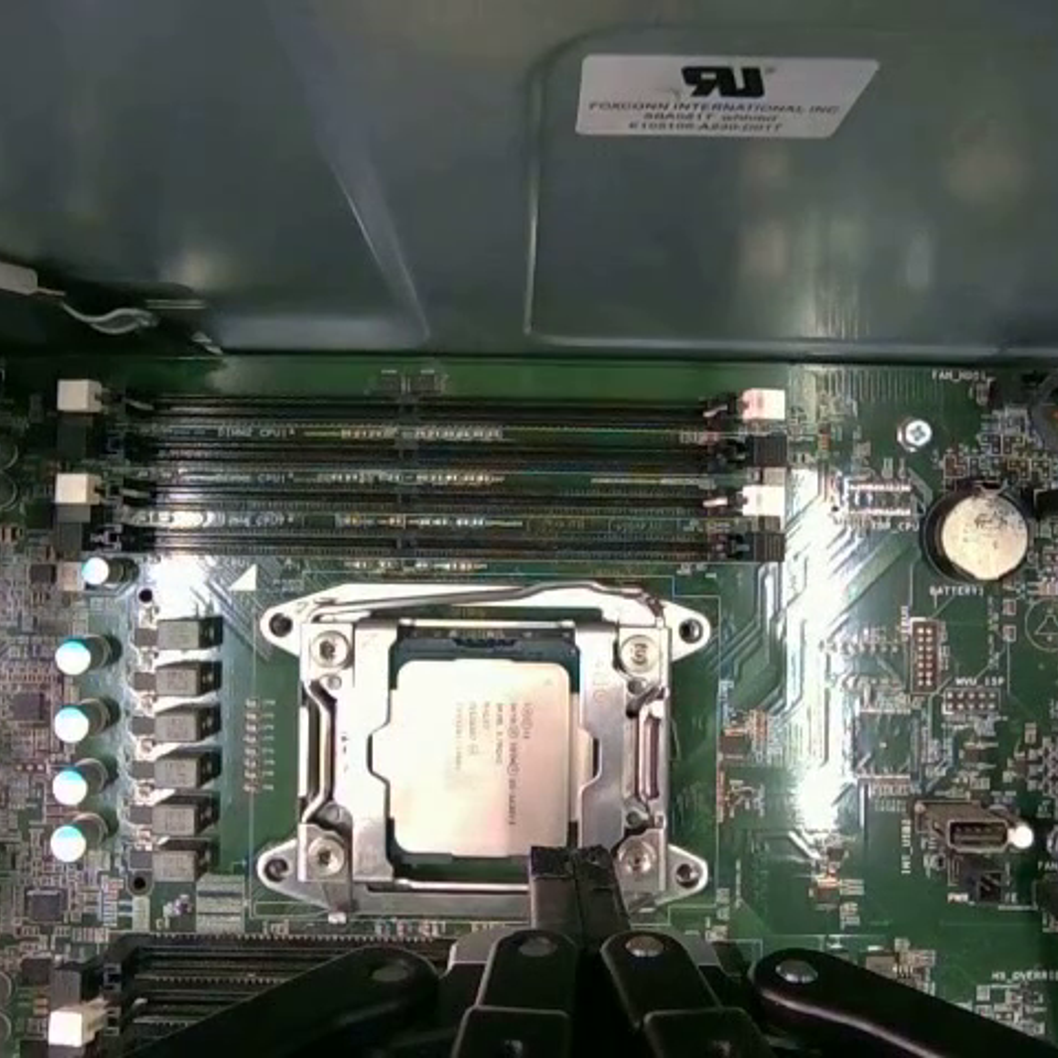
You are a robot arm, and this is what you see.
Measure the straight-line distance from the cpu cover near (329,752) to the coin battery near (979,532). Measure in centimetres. 15.5 cm
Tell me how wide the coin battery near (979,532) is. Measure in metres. 0.024 m
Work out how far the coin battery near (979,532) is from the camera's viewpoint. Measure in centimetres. 19.7 cm
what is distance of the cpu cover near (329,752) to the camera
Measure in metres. 0.196 m
